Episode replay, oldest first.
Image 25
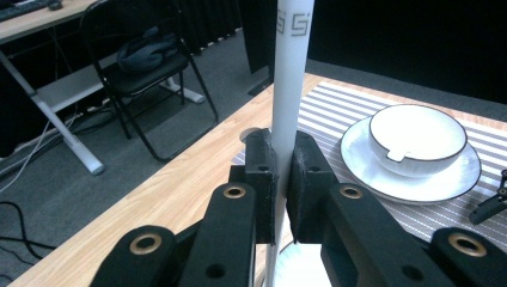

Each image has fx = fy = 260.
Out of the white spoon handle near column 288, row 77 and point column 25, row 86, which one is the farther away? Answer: point column 25, row 86
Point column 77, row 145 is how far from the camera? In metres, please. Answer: 1.54
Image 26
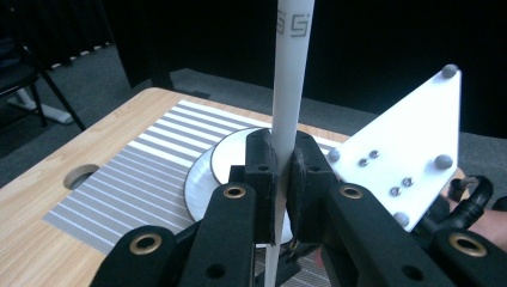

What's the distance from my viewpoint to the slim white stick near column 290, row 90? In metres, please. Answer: 0.08
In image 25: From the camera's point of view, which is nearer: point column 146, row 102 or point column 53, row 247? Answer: point column 53, row 247
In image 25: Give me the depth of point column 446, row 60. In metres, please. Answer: 1.19
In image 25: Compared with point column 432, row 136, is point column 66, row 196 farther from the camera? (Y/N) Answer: Y
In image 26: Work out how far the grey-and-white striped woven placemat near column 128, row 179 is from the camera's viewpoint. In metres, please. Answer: 0.37
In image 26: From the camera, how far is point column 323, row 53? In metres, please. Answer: 1.21
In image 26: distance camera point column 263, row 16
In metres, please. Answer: 1.26
